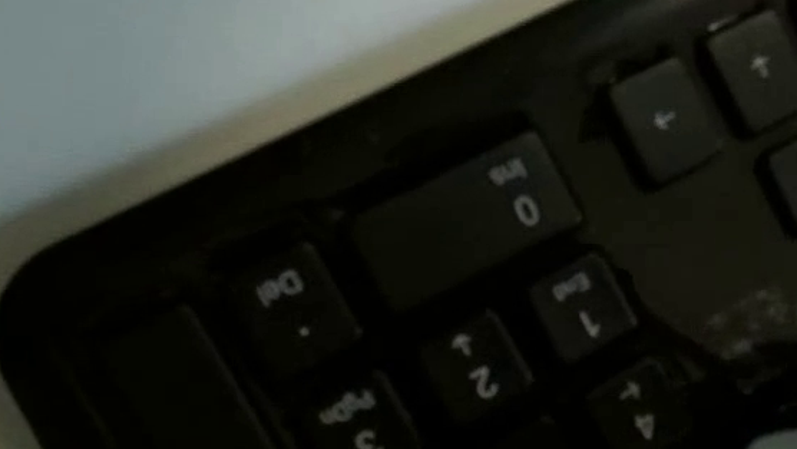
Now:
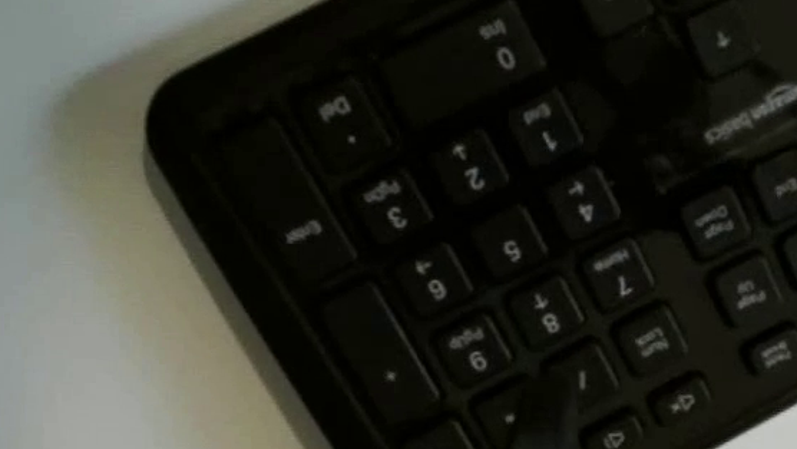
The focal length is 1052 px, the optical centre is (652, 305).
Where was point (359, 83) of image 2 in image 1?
[315, 252]
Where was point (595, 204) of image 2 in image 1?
[656, 413]
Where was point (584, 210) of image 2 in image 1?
[641, 422]
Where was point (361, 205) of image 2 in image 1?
[316, 429]
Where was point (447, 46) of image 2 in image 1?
[444, 197]
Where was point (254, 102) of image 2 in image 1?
[159, 284]
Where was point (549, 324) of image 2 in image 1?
out of view
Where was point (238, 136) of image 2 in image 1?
[132, 333]
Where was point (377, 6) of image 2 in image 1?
[344, 146]
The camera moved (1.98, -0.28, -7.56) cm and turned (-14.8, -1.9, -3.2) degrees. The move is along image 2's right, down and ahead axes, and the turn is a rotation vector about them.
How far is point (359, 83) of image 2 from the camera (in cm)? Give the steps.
Match in image 1: (315, 252)
Lens distortion: small
With the camera's turn undone = (315, 252) rotated by (14.8, 1.9, 3.2) degrees = (349, -47)
Shift in y = -47 - 83 = -130 px
Pixels from centre = -47 - 305 = -352 px
Depth = (focal length * move down - pixels from centre * move ahead) / shift = (1052 * (-0.28) - (-352) * (-7.56)) / (-130) = (-294.56 - 2661.12) / (-130) = -2955.68 / (-130) = 22.7 cm
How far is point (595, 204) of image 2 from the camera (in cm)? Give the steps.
Match in image 1: (656, 413)
Lens distortion: small
With the camera's turn undone = (656, 413) rotated by (14.8, 1.9, 3.2) degrees = (693, 141)
Shift in x = 693 - 595 = 98 px
Pixels from centre = 693 - 652 = 41 px
Depth = (focal length * move right - pixels from centre * move ahead) / shift = (1052 * 1.98 - 41 * (-7.56)) / 98 = (2082.96 - (-309.96)) / 98 = 2392.92 / 98 = 24.4 cm
